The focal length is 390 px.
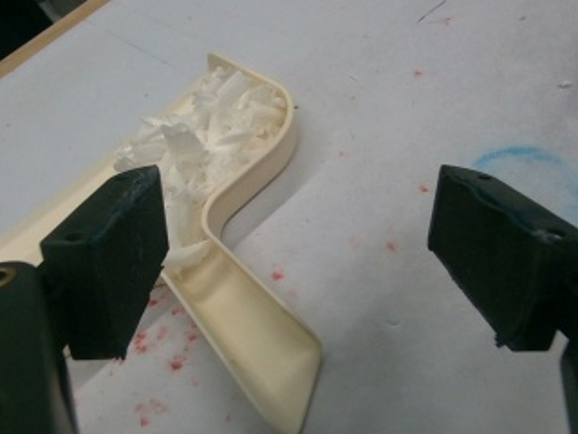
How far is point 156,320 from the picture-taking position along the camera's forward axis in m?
0.159

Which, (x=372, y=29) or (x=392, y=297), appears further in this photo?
(x=372, y=29)

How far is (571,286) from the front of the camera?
0.075 m

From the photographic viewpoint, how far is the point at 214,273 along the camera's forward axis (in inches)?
6.43

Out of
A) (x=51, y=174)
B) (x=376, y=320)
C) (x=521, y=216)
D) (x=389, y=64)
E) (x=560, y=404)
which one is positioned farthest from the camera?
(x=51, y=174)

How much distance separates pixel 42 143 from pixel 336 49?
202mm

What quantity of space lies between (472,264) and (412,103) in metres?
0.117

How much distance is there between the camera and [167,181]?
0.169m

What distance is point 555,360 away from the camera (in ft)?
0.387

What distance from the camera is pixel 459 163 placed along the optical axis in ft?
0.541

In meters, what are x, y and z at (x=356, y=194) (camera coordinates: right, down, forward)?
(0.029, -0.010, 0.170)

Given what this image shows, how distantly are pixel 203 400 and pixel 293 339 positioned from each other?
3.9 centimetres

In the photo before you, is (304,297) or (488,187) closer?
(488,187)

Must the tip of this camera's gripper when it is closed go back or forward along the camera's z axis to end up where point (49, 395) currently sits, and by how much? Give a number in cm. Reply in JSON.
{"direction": "back", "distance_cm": 5.8}

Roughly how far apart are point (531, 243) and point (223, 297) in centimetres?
11.3

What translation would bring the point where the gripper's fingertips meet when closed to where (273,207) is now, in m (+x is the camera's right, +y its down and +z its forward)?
(-0.009, 0.000, 0.070)

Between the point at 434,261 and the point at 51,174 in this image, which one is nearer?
the point at 434,261

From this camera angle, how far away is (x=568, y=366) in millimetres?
71

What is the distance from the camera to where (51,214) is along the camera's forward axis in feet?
0.706

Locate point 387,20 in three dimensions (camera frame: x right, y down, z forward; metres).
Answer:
(0.058, -0.115, 0.231)

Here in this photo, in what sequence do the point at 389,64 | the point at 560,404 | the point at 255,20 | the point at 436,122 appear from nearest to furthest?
the point at 560,404 → the point at 436,122 → the point at 389,64 → the point at 255,20

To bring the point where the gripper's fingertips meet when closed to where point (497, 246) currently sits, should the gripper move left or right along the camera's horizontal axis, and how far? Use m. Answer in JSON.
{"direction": "right", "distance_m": 0.043}

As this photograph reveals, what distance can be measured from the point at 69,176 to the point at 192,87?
0.092m

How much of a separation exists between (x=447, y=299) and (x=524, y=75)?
11.7 centimetres

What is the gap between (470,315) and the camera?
131 mm

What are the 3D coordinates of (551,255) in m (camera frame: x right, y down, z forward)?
(0.049, 0.007, 0.073)

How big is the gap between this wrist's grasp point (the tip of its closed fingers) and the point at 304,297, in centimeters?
5.5
